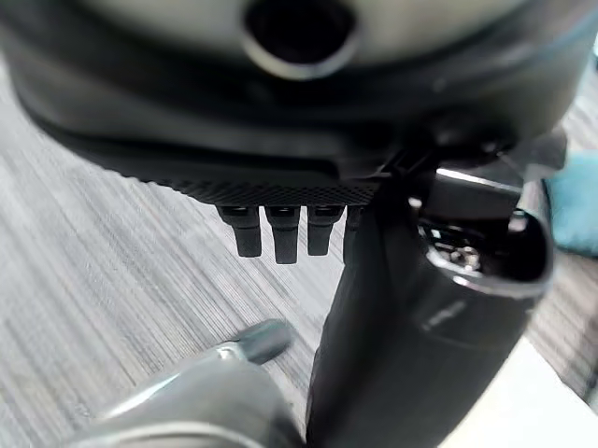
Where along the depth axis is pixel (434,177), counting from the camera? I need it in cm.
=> Roughly 6.1 centimeters
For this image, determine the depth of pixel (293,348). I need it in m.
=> Roughly 0.563 meters
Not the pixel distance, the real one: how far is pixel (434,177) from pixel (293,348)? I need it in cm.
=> Roughly 55.9 centimeters
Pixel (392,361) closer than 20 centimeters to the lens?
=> Yes
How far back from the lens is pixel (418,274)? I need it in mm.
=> Roughly 62 millimeters
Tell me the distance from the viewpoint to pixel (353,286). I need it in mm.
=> Roughly 79 millimeters
